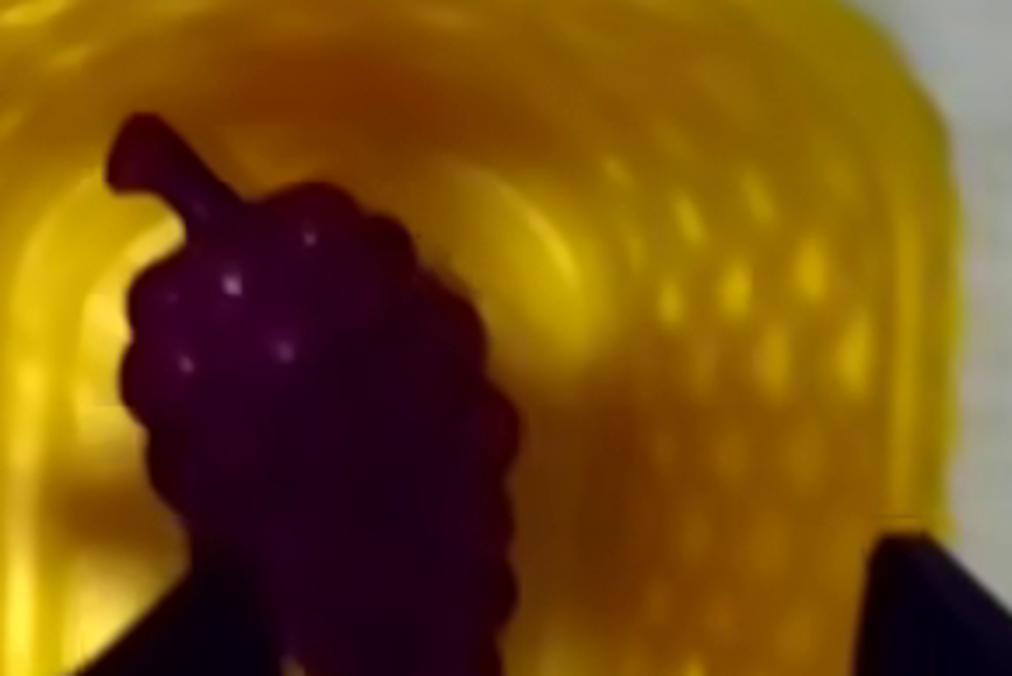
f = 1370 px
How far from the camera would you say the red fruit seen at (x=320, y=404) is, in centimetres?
21.4 cm.
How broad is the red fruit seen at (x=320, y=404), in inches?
2.4 in.
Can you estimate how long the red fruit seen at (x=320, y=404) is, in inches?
4.4 in.
